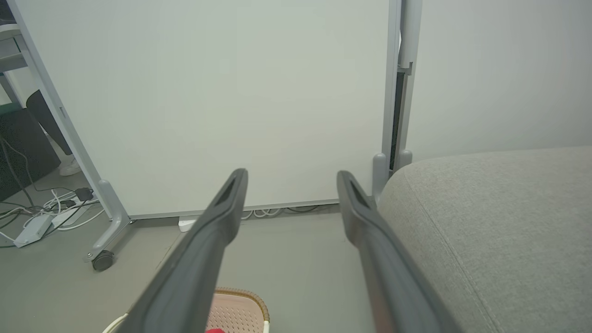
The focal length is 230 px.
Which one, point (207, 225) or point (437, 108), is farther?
point (437, 108)

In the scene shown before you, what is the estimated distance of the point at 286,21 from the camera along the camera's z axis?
546 mm

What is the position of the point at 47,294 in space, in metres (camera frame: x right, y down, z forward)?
(-0.768, 0.405, 0.650)

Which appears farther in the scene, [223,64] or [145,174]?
[145,174]

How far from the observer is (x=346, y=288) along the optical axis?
0.585 metres

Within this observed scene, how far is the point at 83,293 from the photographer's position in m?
0.650

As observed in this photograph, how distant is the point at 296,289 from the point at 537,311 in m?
0.510

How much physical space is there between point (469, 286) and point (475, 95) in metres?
0.607

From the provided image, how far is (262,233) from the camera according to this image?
0.799 metres

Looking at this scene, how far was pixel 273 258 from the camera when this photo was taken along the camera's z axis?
69.8 centimetres

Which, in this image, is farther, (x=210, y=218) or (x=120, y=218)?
(x=120, y=218)

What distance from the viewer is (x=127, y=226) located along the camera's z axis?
91.4cm

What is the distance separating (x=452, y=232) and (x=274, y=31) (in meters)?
0.561

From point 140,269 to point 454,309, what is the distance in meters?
0.839

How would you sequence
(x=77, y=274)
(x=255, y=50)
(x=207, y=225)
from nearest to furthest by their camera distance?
(x=207, y=225) → (x=255, y=50) → (x=77, y=274)

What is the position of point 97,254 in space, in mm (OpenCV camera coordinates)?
(-638, 290, 710)

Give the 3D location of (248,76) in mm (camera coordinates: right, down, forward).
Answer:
(-122, -241, 607)

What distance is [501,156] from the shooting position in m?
0.401

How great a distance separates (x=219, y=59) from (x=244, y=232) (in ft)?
1.862

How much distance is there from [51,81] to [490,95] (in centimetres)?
126.5

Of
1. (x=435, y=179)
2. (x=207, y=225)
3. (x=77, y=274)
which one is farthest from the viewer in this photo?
(x=77, y=274)

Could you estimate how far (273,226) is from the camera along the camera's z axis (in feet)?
2.701

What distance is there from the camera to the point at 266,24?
55.0 centimetres
